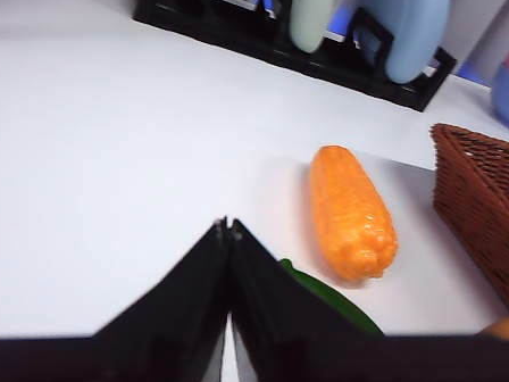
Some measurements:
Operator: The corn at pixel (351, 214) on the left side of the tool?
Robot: No.
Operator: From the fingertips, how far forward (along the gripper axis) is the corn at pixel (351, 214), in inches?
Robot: 6.6
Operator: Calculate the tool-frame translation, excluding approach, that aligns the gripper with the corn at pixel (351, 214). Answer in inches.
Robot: right: 3.0, then down: 3.5
